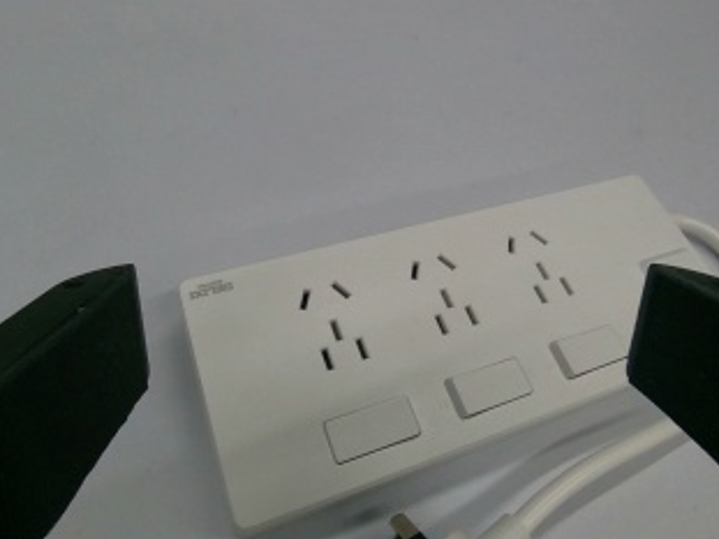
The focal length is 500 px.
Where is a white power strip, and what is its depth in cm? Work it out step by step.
Location: (391, 345)
Endpoints: (426, 225), (480, 443)
Size in pixels = sqrt((480 - 426)**2 + (443 - 225)**2) = 225 px
True size ~ 8.5 cm
Distance = focal length * true size / size in pixels = 500 * 8.5 / 225 = 18.9 cm
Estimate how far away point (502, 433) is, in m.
0.166
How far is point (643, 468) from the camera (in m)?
0.192
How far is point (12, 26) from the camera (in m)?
0.256
